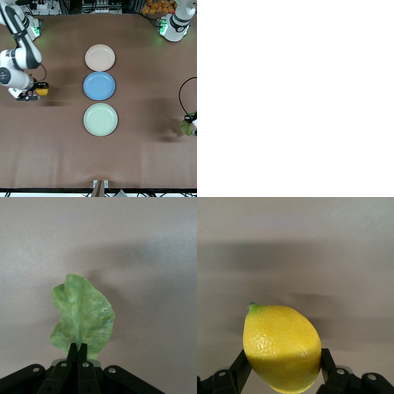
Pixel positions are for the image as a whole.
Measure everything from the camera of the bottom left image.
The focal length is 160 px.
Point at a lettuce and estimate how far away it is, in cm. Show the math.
Pixel: (82, 318)
Edge pixels: (59, 312), (113, 322)
Apparent span = sqrt((113 - 59)^2 + (322 - 312)^2) = 55 px
Actual span: about 5.8 cm
Distance = focal length * actual span / apparent span = 160 * 5.8 / 55 = 16.9 cm
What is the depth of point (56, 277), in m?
0.227
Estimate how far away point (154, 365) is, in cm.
26.2
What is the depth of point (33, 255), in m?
0.220
